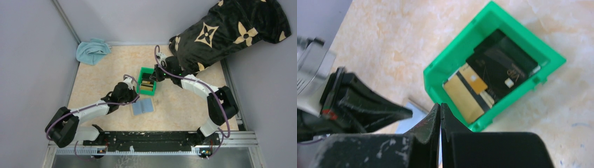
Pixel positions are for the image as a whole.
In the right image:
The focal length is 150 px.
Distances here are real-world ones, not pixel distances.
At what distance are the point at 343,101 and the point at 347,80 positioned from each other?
1.26 inches

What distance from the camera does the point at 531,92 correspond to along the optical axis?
235 millimetres

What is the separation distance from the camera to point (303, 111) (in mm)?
189

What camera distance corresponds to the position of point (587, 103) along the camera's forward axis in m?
0.202

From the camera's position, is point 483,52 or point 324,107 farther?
point 483,52

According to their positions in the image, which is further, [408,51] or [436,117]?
[408,51]

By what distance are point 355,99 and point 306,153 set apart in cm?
56.6

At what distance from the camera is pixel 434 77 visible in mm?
259

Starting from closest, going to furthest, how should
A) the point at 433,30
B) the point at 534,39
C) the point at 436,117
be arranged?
the point at 436,117
the point at 534,39
the point at 433,30

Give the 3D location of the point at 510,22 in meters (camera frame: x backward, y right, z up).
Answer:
(-0.187, 0.081, 0.078)

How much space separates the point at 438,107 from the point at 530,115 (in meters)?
0.175

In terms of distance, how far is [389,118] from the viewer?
25.2 cm

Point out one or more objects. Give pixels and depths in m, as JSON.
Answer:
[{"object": "black card", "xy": [503, 63], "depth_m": 0.230}]

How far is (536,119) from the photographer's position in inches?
8.98

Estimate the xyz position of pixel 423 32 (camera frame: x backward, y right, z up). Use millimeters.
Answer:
(-351, -52, 122)

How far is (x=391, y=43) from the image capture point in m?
0.400

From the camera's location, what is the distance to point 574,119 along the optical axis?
20.7 cm

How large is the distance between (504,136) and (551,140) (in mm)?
240
